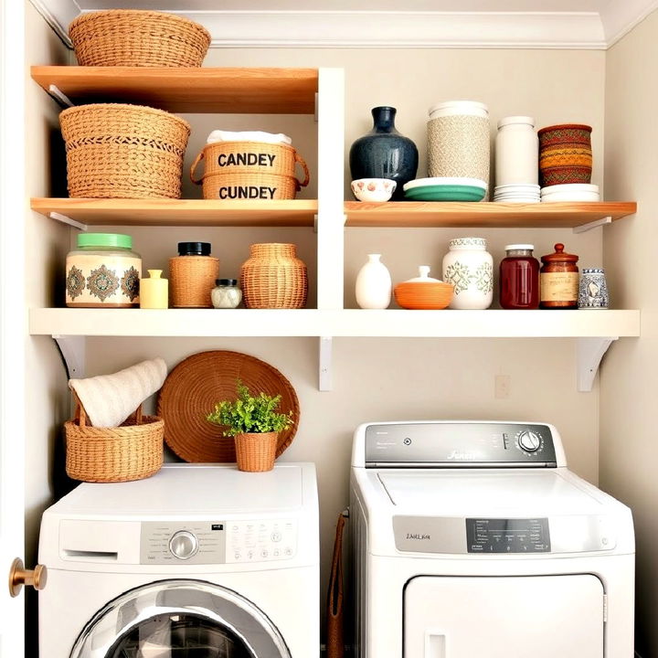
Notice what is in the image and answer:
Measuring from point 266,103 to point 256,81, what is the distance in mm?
217

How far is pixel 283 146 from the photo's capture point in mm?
2057

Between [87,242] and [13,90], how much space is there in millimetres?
804

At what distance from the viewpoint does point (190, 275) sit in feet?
6.86

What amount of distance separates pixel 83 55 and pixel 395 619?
1.73m

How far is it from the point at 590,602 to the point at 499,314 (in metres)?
0.77

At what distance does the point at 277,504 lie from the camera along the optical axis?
1.81 metres

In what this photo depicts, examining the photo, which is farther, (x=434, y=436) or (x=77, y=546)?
(x=434, y=436)

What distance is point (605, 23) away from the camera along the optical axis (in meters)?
2.26

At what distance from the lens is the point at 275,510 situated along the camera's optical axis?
69.1 inches

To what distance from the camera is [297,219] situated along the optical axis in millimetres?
2184

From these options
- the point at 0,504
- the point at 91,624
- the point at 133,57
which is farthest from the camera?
the point at 133,57

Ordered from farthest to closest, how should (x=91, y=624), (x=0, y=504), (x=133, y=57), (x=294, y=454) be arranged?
1. (x=294, y=454)
2. (x=133, y=57)
3. (x=91, y=624)
4. (x=0, y=504)

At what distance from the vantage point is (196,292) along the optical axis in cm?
209

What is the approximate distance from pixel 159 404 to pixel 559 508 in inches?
50.2

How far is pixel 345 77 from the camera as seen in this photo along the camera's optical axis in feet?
7.66

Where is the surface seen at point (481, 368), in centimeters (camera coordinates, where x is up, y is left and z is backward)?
(-13, -51, -240)

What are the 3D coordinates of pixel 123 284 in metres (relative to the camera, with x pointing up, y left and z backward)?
(0.12, 0.58, -2.01)

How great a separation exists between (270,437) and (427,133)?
42.1 inches

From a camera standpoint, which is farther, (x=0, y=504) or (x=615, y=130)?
(x=615, y=130)

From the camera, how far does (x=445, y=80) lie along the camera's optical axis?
7.67ft

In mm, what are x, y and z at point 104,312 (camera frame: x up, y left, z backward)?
(46, 616, -1969)

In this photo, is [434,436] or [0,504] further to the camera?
[434,436]
